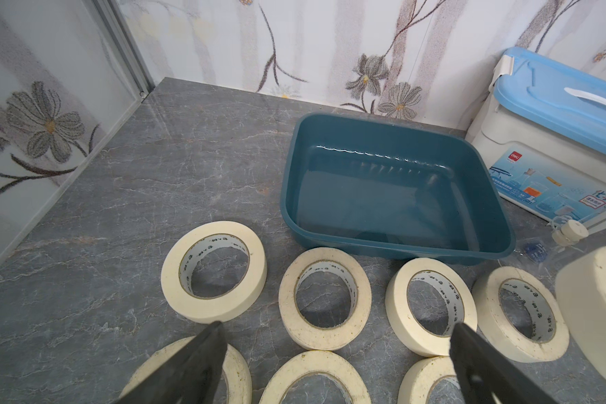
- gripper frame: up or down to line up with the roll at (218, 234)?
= down
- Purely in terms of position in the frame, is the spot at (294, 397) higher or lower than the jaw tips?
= lower
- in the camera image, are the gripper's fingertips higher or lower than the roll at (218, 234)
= lower
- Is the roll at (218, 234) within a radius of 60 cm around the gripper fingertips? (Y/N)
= Y
